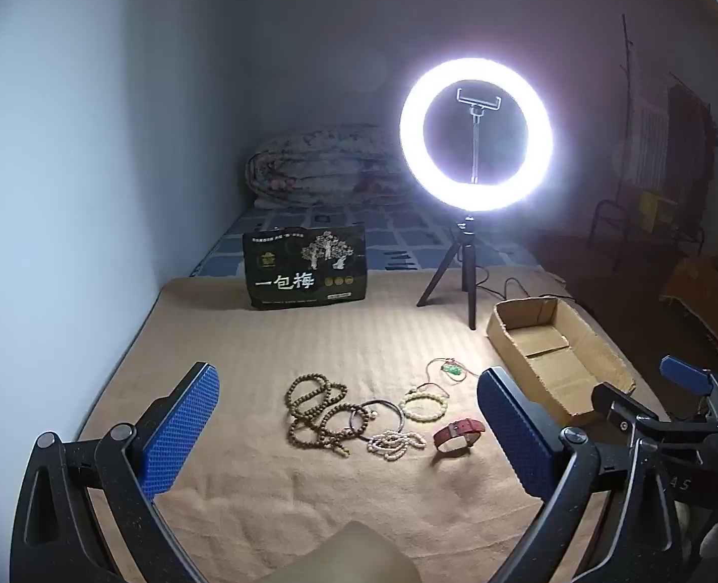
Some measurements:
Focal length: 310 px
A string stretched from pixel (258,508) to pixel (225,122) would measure 116.1 cm.
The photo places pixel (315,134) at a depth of 112.6 cm.
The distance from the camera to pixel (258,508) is 27.2 cm.
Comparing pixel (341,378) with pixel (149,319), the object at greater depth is pixel (149,319).
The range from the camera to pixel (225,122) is 94.4 cm.
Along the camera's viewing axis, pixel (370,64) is 128.2 cm out.
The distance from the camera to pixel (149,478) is 5.7 cm.
